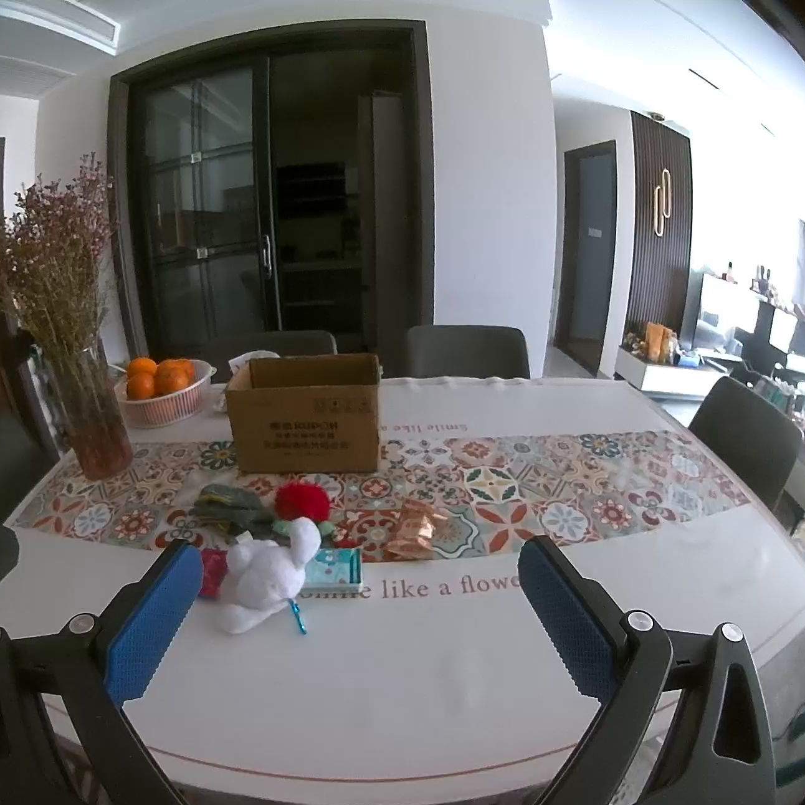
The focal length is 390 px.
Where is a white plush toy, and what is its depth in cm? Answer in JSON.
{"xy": [265, 575], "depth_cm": 36.6}
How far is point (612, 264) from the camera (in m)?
2.46
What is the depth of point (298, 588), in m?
0.38
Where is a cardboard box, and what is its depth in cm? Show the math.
Location: (300, 414)
Opposite edges: (229, 414), (378, 412)
Apparent size = sqrt((378 - 229)^2 + (414 - 412)^2) = 149 px
Actual size: about 22.6 cm
Depth = focal length * actual size / apparent size = 390 * 22.6 / 149 = 59.2 cm
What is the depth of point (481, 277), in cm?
159.7
